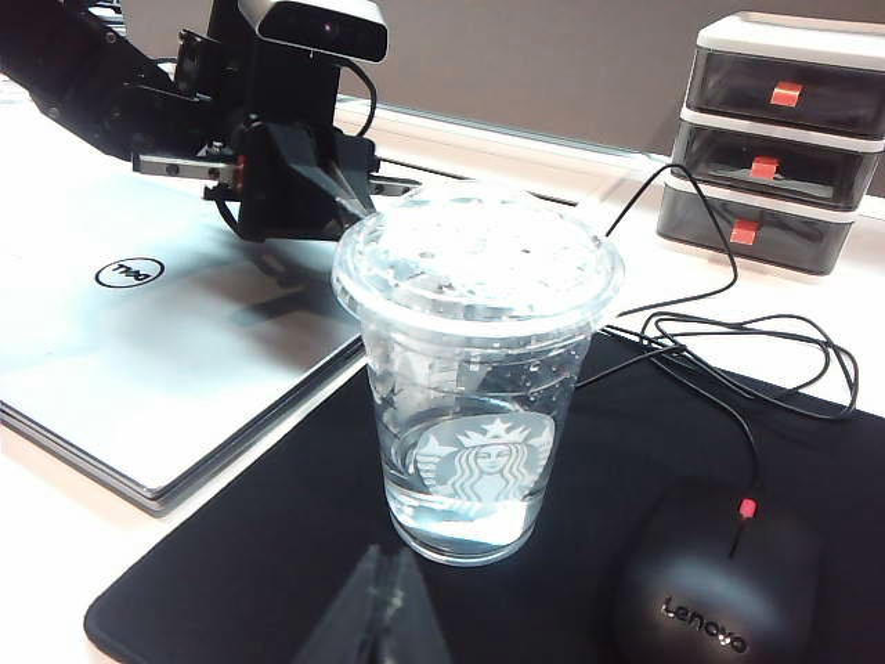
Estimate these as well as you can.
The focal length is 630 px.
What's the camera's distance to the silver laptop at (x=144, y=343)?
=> About 13.3 inches
